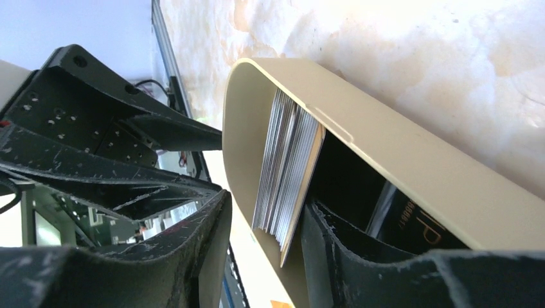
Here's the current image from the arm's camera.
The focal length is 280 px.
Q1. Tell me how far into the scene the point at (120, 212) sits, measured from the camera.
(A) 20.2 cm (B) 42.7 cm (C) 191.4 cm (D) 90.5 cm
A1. (A) 20.2 cm

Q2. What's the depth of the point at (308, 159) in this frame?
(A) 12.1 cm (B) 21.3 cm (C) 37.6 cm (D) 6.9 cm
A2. (A) 12.1 cm

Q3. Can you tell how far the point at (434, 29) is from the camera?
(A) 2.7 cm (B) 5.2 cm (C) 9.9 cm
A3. (C) 9.9 cm

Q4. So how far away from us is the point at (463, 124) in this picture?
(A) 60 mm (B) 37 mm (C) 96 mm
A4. (C) 96 mm

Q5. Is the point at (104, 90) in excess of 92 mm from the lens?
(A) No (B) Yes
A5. (B) Yes

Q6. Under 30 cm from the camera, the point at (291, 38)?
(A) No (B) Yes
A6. (B) Yes

